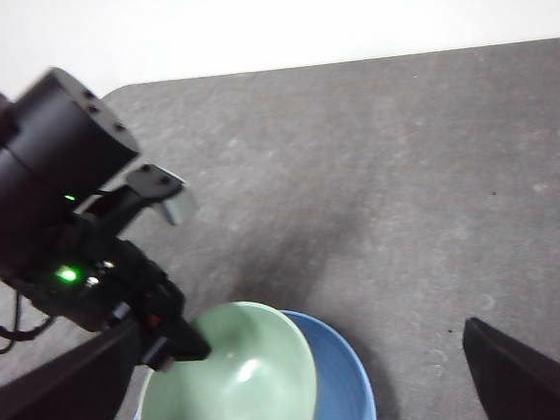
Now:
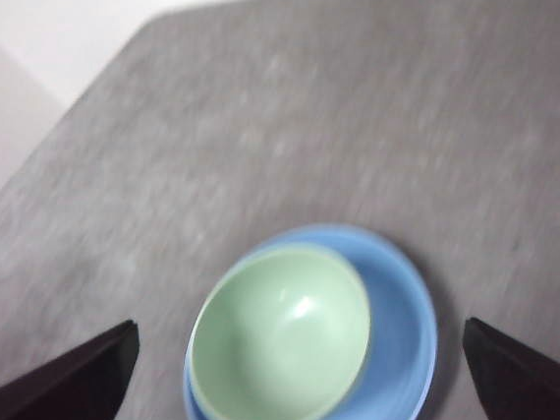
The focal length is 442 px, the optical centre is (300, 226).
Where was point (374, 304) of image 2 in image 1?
[319, 388]
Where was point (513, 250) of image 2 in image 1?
[447, 336]
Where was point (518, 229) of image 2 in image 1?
[451, 316]
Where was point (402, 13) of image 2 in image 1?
[350, 105]
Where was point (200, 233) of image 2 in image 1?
hidden
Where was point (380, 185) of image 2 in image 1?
[328, 267]
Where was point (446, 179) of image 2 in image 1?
[388, 264]
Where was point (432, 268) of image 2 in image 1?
[374, 352]
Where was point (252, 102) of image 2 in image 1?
[210, 178]
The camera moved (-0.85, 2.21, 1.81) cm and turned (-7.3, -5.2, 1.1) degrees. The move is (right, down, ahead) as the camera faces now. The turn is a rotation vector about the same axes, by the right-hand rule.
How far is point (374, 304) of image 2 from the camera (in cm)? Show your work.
In image 1: (319, 388)
Lens distortion: small
With the camera's turn undone = (319, 388) rotated by (7.3, 5.2, -1.1) degrees = (361, 327)
Parallax in y = 327 - 304 = 23 px
Pixels from centre = 327 - 226 = 101 px
Depth = (focal length * move down - pixels from centre * move ahead) / parallax = (442 * 2.21 - 101 * 1.81) / 23 = (976.82 - 182.81) / 23 = 794.01 / 23 = 34.5 cm
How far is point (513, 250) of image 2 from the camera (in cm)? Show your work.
In image 1: (447, 336)
Lens distortion: small
With the camera's turn undone = (447, 336) rotated by (7.3, 5.2, -1.1) degrees = (491, 277)
Parallax in y = 277 - 250 = 27 px
Pixels from centre = 277 - 226 = 51 px
Depth = (focal length * move down - pixels from centre * move ahead) / parallax = (442 * 2.21 - 51 * 1.81) / 27 = (976.82 - 92.31) / 27 = 884.51 / 27 = 32.8 cm
